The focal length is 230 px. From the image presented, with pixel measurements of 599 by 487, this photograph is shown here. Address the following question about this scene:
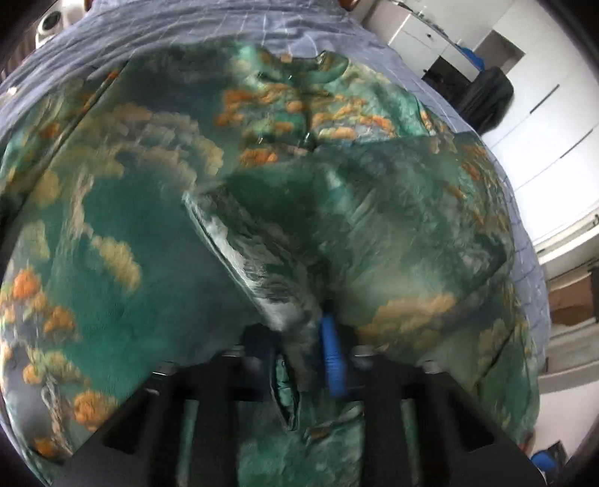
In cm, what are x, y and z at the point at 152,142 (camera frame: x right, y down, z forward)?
(-11.2, -8.1, 13.9)

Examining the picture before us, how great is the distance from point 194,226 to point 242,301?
0.180ft

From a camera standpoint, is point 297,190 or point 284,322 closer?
point 284,322

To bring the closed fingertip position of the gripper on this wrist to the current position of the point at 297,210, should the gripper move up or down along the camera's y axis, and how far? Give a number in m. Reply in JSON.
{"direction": "up", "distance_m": 0.057}

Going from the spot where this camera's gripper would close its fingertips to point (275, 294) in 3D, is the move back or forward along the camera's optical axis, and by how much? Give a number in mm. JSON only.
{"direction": "back", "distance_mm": 34}

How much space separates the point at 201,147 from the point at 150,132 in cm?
4.8

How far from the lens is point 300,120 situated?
0.676 ft

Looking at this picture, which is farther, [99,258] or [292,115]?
[292,115]

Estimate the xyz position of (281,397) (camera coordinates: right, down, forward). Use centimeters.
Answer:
(-0.7, 6.3, 8.3)

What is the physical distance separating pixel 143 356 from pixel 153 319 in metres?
0.024

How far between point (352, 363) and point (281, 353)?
0.031 meters

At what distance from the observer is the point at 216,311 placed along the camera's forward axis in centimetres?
12.2

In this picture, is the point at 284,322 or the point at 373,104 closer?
the point at 284,322

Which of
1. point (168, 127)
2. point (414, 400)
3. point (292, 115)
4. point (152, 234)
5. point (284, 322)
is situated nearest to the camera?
point (414, 400)

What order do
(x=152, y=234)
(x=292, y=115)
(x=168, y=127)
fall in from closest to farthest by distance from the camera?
1. (x=152, y=234)
2. (x=168, y=127)
3. (x=292, y=115)

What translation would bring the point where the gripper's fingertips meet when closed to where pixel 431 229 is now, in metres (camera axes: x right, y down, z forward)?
(0.098, -0.048, 0.021)

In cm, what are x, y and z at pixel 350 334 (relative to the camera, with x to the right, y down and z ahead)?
(2.1, 3.5, 8.7)

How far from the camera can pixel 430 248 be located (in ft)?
0.480

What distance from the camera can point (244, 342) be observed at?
0.268 feet

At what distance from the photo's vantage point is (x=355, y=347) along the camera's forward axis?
0.260ft

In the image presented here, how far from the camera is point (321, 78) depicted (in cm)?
23.8

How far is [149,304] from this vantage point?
10.8 centimetres

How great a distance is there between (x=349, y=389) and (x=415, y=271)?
101 mm

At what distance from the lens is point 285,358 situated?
89mm

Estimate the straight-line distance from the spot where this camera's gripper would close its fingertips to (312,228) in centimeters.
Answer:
4.7

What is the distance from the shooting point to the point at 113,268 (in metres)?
0.104

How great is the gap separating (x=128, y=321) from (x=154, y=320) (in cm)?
1.7
